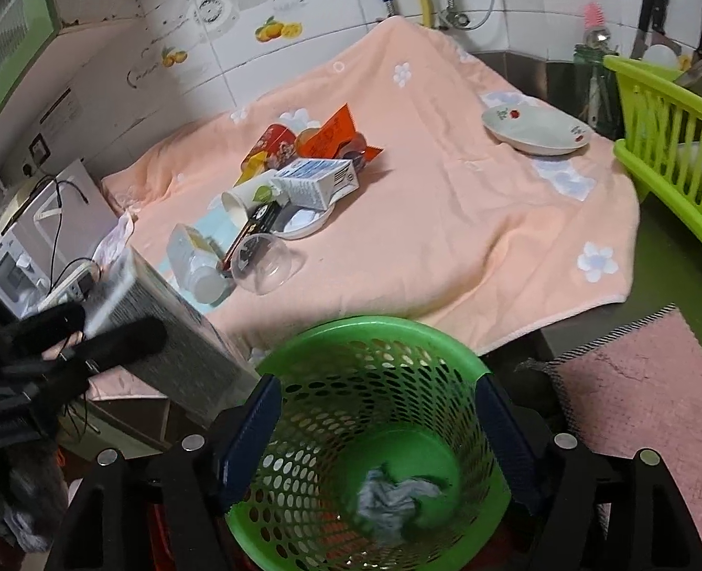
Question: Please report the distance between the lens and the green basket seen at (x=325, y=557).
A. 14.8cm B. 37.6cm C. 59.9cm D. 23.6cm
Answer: D

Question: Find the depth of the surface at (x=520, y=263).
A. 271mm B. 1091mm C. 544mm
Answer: A

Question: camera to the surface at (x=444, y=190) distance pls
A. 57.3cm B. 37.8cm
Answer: B

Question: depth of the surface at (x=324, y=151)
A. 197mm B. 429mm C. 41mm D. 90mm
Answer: B

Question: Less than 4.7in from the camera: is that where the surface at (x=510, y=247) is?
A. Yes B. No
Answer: B

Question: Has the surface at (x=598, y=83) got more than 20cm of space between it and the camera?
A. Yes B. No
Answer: A

